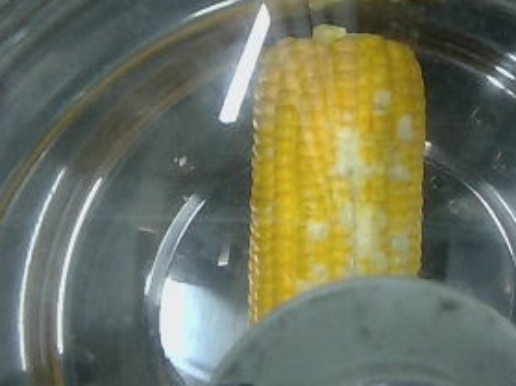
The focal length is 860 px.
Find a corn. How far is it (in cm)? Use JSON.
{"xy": [339, 96], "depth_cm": 23.6}
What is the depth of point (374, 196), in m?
0.237
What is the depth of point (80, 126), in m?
0.227
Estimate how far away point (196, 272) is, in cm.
29.0
